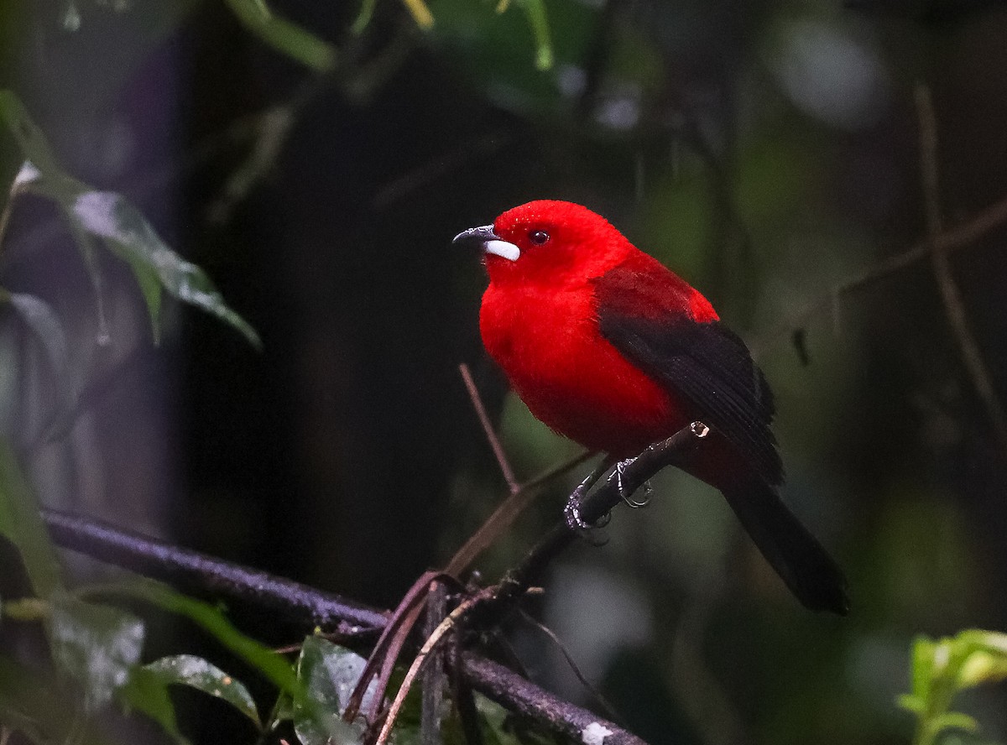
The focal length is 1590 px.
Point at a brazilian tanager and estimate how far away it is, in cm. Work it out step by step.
Pixel: (639, 369)
Edges: (493, 221), (847, 605)
Apparent size = √((847 − 493)² + (605 − 221)²) = 522 px
Real size ≈ 15.0 cm
Depth = focal length × real size / apparent size = 1590 × 15.0 / 522 = 45.7 cm
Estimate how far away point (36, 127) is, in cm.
46.2
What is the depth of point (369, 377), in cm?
49.1
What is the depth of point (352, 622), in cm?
45.5
